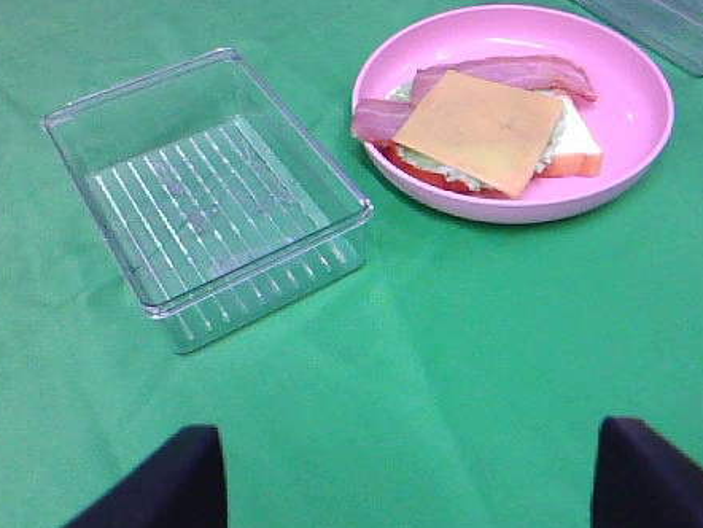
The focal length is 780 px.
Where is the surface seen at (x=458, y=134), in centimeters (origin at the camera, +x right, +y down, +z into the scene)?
(6.8, -8.2, 49.1)

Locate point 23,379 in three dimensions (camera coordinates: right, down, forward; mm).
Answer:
(-176, 62, 438)

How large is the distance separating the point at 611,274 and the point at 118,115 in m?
0.332

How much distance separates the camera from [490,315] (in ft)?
1.440

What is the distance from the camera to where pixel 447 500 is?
37.1 cm

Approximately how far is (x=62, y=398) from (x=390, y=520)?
18.7cm

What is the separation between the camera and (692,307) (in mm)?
432

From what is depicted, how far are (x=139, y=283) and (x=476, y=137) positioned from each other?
0.724 ft

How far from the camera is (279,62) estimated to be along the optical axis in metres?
0.613

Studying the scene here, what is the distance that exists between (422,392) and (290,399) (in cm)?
6.9

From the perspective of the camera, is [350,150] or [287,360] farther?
[350,150]

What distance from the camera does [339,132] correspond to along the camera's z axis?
0.553 metres

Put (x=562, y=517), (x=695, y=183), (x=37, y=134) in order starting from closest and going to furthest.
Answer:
1. (x=562, y=517)
2. (x=695, y=183)
3. (x=37, y=134)

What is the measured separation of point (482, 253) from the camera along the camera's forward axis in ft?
1.542

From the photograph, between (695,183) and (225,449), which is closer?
(225,449)

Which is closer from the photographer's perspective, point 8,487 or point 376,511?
point 376,511

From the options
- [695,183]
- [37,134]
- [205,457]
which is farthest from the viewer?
[37,134]

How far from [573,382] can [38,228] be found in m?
0.342

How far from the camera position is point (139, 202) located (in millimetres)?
522

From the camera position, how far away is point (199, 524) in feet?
0.351

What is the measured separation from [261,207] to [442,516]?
0.765 ft

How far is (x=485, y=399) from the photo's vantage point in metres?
0.405

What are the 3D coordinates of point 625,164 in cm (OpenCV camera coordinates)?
(17.7, -6.4, 49.9)
